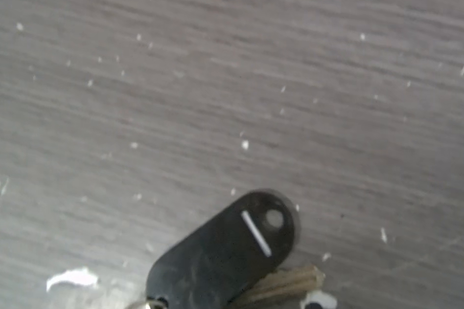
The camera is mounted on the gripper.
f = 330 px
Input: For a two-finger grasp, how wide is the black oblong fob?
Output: 21 millimeters
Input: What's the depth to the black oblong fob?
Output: 96 millimeters
